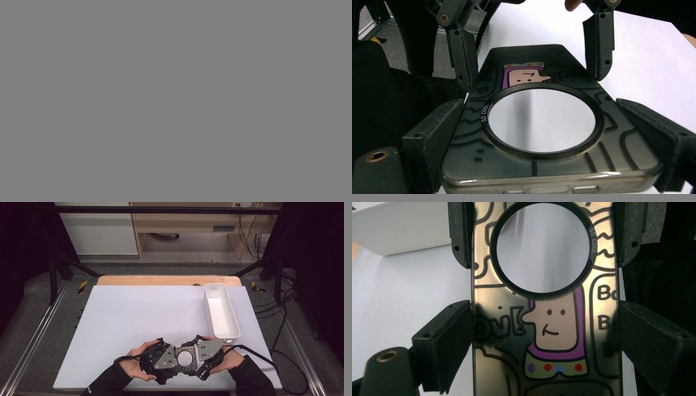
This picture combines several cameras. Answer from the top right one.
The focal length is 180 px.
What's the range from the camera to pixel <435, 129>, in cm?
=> Pixel <435, 129> sits about 6.1 centimetres away.
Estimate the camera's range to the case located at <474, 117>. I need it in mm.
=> Its depth is about 76 millimetres.
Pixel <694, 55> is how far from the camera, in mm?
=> The depth is 420 millimetres.
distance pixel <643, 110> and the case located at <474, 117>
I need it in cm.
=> That's roughly 7.1 centimetres.
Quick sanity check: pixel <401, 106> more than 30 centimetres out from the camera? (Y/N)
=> N
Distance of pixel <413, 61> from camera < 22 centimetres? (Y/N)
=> N
